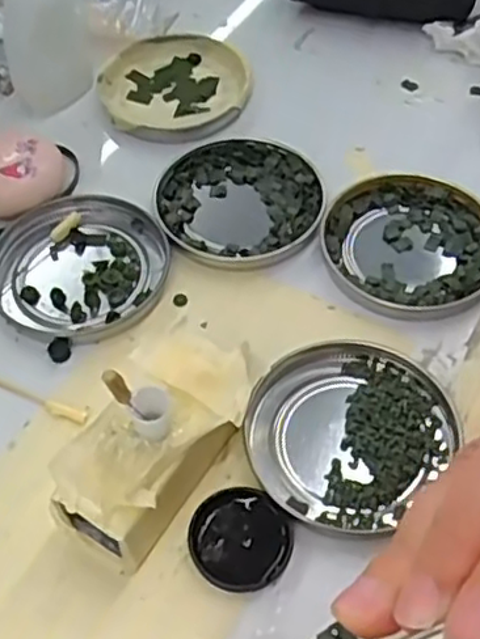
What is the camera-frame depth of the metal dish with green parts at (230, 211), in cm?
36.9
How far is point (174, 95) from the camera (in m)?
0.413
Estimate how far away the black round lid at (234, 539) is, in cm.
27.4
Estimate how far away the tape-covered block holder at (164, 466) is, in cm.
27.5
